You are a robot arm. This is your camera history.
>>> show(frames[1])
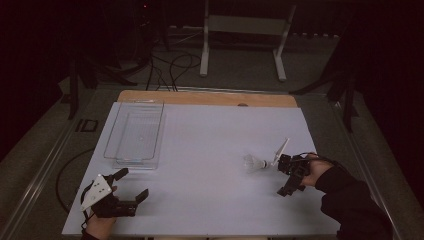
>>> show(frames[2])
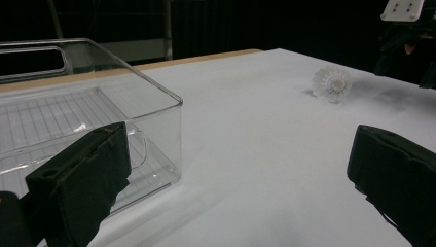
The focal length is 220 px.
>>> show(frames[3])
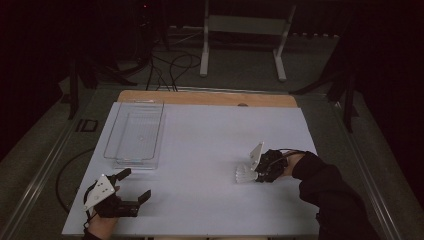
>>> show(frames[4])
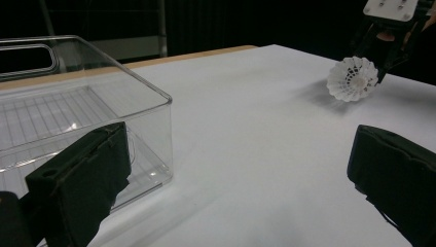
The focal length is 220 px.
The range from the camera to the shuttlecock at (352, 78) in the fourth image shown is 33.7 cm.
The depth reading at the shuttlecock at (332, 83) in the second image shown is 39.6 cm.
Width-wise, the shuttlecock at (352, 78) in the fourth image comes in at 7.2 cm.
